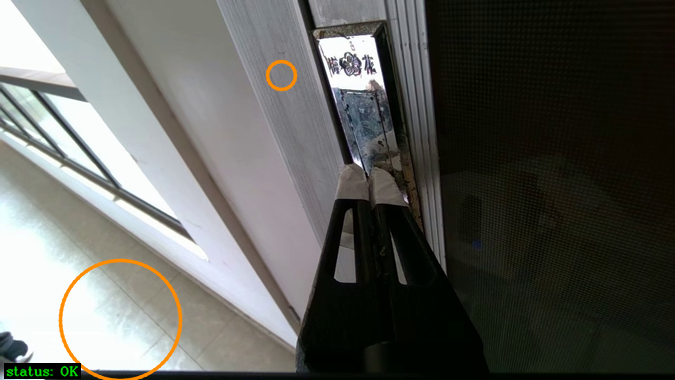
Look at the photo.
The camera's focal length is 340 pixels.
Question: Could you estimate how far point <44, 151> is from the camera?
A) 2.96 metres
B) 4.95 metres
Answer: A) 2.96 metres

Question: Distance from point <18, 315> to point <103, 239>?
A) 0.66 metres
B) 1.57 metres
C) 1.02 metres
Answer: A) 0.66 metres

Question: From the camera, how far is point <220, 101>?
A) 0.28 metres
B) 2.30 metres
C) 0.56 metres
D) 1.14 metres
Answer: C) 0.56 metres

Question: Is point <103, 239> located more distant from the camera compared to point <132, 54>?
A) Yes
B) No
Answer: A) Yes

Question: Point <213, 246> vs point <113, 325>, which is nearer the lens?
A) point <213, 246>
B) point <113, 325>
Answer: A) point <213, 246>

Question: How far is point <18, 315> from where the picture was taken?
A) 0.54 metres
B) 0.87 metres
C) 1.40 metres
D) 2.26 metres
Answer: D) 2.26 metres

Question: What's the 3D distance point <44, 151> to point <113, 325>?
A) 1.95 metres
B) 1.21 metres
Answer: A) 1.95 metres

